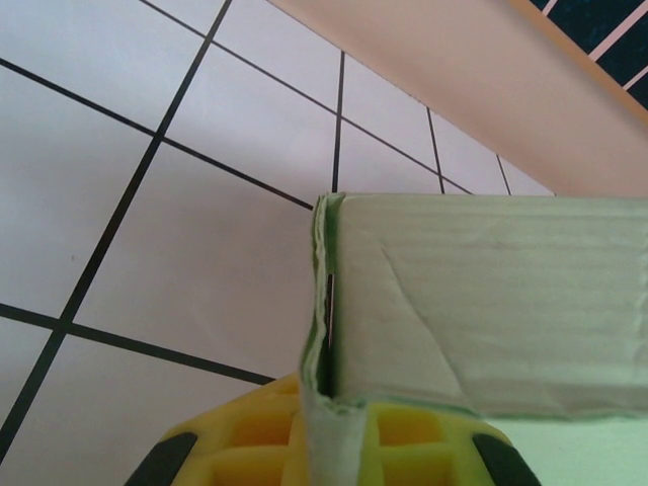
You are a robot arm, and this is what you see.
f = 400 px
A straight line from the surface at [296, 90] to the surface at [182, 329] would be 7.5 inches long.
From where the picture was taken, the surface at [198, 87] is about 8.8 inches away.
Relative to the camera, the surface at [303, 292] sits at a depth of 7.5 inches.
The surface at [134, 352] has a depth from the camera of 5.4 inches.
